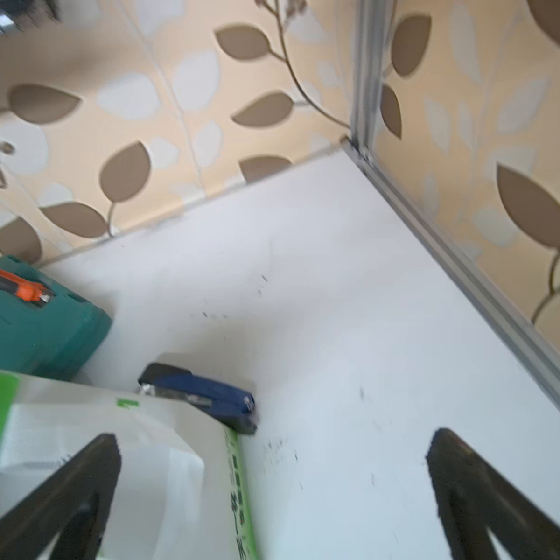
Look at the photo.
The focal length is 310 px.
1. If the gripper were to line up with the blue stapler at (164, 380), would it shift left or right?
left
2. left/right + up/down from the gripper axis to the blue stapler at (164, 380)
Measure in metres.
0.125m left and 0.185m down
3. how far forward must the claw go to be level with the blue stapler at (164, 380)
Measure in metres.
0.218m
